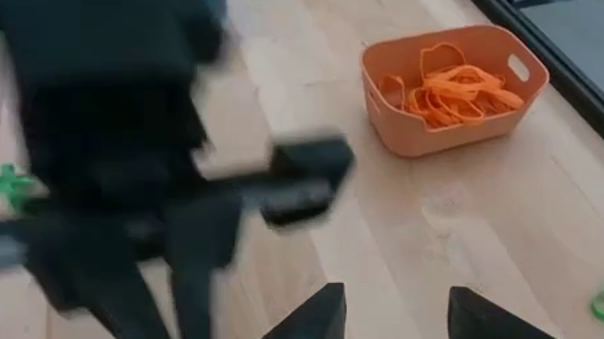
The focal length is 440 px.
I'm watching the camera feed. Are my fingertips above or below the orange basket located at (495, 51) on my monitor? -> below
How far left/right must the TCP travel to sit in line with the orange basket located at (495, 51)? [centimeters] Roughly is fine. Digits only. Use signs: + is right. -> 12
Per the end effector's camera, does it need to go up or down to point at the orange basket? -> up
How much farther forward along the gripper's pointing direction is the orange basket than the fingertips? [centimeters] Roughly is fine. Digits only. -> 35
